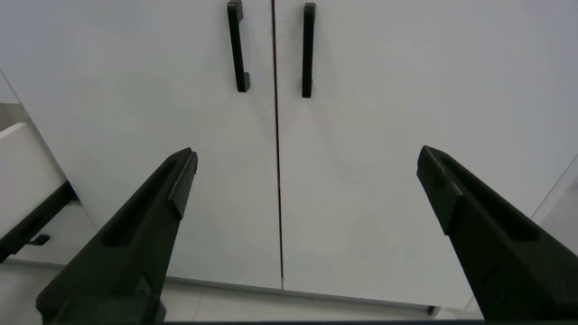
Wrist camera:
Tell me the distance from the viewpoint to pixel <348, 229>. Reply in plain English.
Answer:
Along the camera's viewing axis, pixel <348, 229> is 0.537 m out.
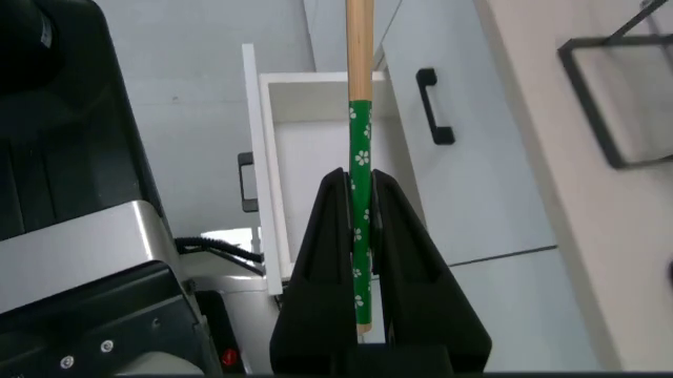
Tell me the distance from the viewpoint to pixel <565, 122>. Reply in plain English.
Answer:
Along the camera's viewing axis, pixel <565, 122> is 0.276 m out.
